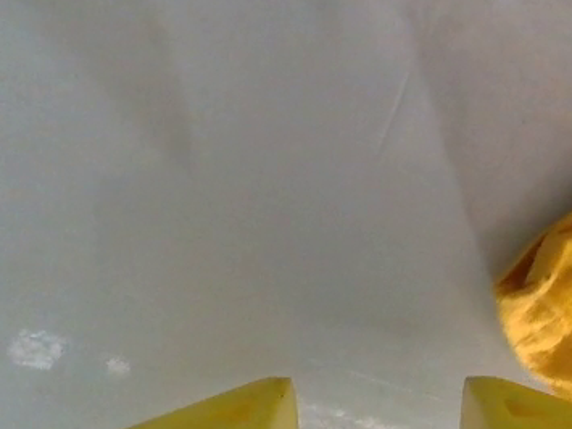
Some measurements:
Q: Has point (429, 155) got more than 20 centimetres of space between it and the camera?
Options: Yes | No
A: No
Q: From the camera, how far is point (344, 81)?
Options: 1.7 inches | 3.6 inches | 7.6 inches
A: 3.6 inches
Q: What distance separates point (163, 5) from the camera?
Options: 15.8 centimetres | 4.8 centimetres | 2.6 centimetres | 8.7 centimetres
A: 8.7 centimetres
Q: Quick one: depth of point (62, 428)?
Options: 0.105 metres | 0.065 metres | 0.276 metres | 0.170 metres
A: 0.105 metres
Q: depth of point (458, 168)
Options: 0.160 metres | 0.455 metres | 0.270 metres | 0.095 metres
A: 0.095 metres
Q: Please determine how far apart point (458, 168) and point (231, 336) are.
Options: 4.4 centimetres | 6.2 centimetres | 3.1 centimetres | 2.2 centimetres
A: 4.4 centimetres
